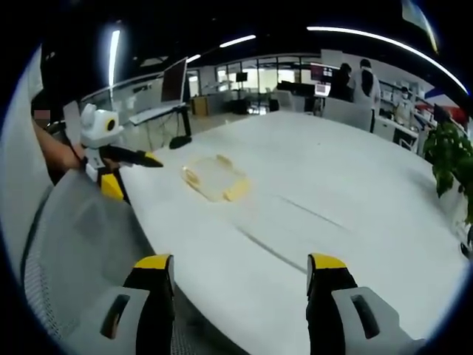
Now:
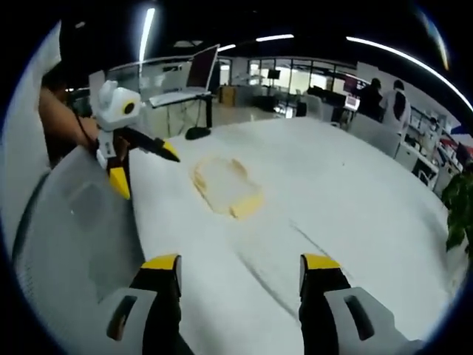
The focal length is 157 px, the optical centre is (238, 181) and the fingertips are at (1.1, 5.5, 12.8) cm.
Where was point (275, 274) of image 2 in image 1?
[275, 238]
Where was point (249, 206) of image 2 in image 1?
[240, 190]
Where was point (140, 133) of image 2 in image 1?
[122, 149]
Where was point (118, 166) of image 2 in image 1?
[109, 173]
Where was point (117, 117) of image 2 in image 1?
[101, 135]
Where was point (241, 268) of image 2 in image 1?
[241, 238]
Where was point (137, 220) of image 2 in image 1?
[139, 218]
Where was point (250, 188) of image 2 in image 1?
[237, 177]
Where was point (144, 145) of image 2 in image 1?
[128, 159]
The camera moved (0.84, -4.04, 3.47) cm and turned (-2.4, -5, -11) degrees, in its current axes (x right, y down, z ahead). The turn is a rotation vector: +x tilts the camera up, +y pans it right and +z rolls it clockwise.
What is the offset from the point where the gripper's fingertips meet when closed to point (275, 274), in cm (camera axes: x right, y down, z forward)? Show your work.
Match in image 1: (275, 238)
Lens distortion: too large to triangulate
Depth by eye ~ 18.9 cm
Right of the camera ~ 5.2 cm
Down from the camera ~ 13.0 cm
Offset = (right, down, depth) - fingertips = (5.2, 13.0, 18.9) - (1.1, 5.5, 12.8) = (4.1, 7.5, 6.1) cm
If I closed now, would that point be between the fingertips? no
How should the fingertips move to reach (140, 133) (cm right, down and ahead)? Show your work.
Match in image 1: (122, 149)
Lens distortion: too large to triangulate
Depth by eye ~ 24.1 cm
Right of the camera ~ -18.4 cm
Down from the camera ~ -9.1 cm
Offset = (right, down, depth) - fingertips = (-18.4, -9.1, 24.1) - (1.1, 5.5, 12.8) = (-19.5, -14.6, 11.3) cm
If I closed now, would that point be between the fingertips? no
